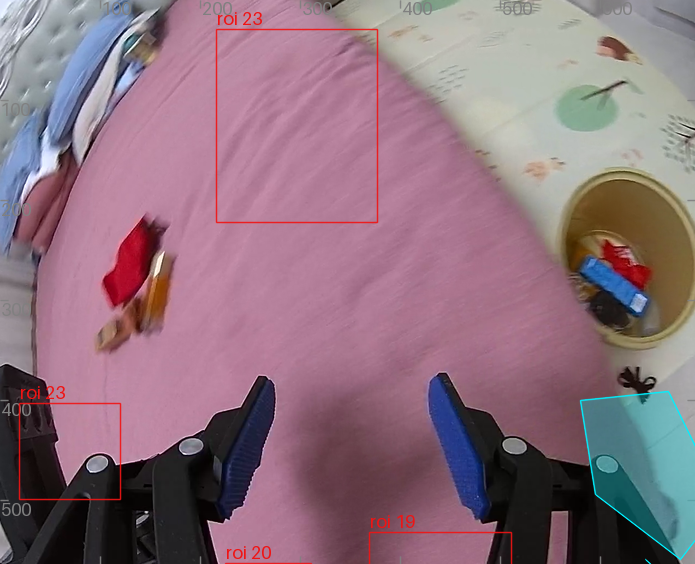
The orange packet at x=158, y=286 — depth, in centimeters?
The z-distance from the camera to the orange packet at x=158, y=286 is 45.1 centimeters.
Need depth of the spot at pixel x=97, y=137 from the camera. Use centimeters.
Seen from the camera, the spot at pixel x=97, y=137 lies at a depth of 104.4 centimeters.
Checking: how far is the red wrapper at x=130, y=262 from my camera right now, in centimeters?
The depth of the red wrapper at x=130, y=262 is 49.4 centimeters.
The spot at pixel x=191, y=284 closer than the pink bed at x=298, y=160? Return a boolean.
false
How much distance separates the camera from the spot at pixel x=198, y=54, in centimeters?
The distance between the camera and the spot at pixel x=198, y=54 comes out to 63.2 centimeters.
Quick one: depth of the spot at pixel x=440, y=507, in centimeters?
In camera coordinates, the spot at pixel x=440, y=507 has a depth of 22.0 centimeters.
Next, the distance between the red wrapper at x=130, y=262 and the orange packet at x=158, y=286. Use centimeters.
The 3D distance between the red wrapper at x=130, y=262 and the orange packet at x=158, y=286 comes to 10.7 centimeters.
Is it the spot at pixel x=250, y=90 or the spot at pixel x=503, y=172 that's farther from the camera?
Ranking the spot at pixel x=250, y=90 and the spot at pixel x=503, y=172 by depth, the farther comes out as the spot at pixel x=503, y=172.
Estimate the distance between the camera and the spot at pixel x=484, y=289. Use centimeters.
Measured from the camera, the spot at pixel x=484, y=289 is 24.9 centimeters away.
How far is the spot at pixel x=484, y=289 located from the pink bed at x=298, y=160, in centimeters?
Going straight from the spot at pixel x=484, y=289 to the pink bed at x=298, y=160 covers 25.0 centimeters.
